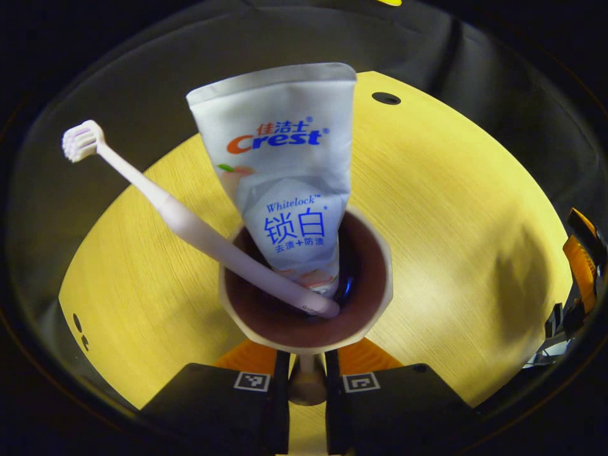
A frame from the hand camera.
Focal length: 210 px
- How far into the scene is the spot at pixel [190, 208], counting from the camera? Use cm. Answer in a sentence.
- The spot at pixel [190, 208] has a depth from the camera of 21.0 cm.
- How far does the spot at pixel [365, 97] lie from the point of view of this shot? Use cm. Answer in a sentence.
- The distance between the lens and the spot at pixel [365, 97] is 26.7 cm.
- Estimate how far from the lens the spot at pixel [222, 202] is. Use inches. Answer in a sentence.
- The spot at pixel [222, 202] has a depth from the camera of 8.3 in.
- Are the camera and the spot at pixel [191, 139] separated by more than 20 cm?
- Yes.
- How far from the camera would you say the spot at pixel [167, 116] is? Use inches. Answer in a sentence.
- The camera sees the spot at pixel [167, 116] at a depth of 7.4 in.
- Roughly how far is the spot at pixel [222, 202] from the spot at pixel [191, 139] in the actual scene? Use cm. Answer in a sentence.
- The segment joining the spot at pixel [222, 202] and the spot at pixel [191, 139] has a length of 15.3 cm.
